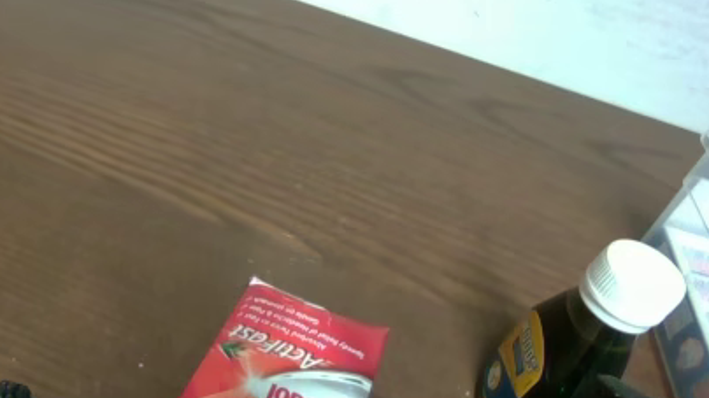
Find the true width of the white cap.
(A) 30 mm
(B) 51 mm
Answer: A
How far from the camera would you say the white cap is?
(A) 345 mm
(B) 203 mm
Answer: B
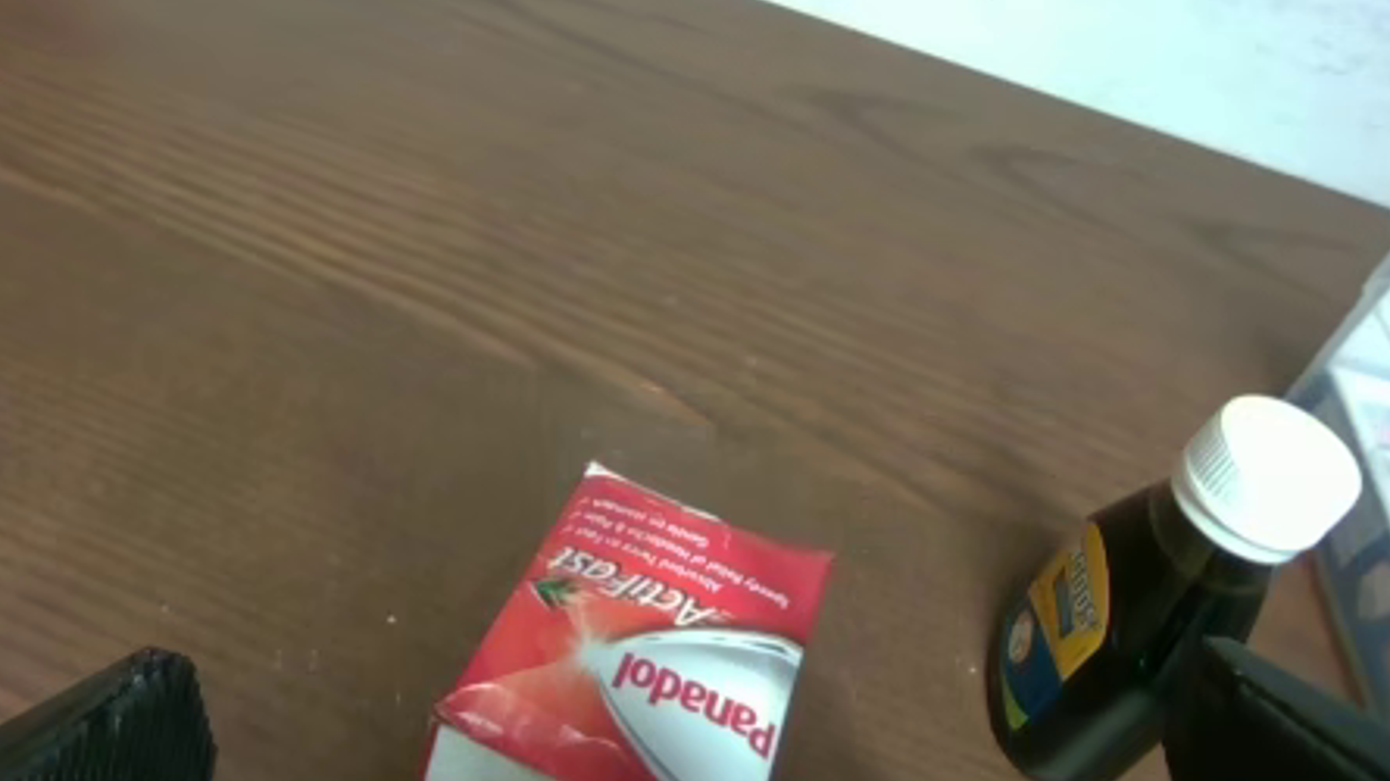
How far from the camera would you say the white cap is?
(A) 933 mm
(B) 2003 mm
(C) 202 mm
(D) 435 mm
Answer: C
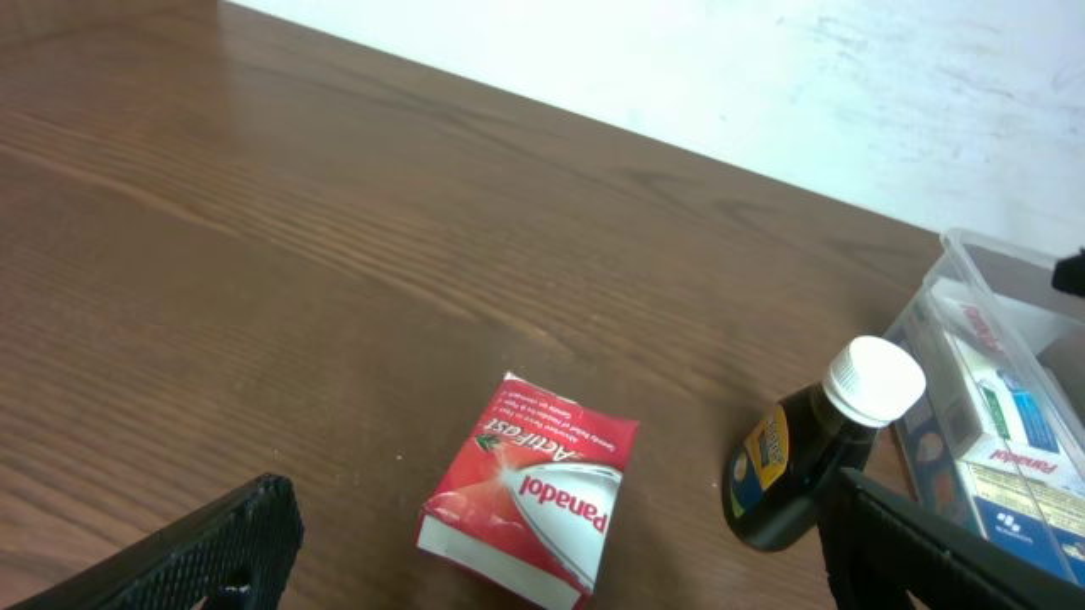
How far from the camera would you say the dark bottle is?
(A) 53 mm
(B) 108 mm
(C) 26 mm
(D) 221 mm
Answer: D
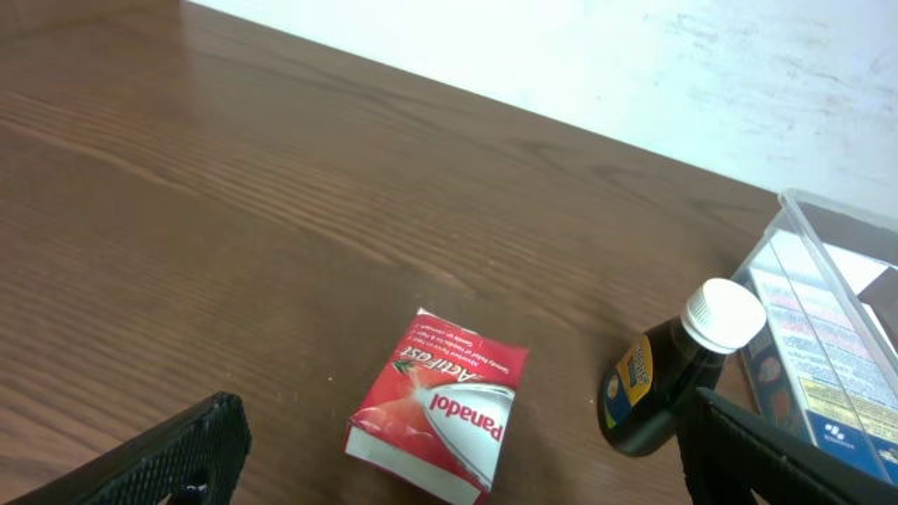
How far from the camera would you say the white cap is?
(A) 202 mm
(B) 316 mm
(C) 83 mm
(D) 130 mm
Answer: A
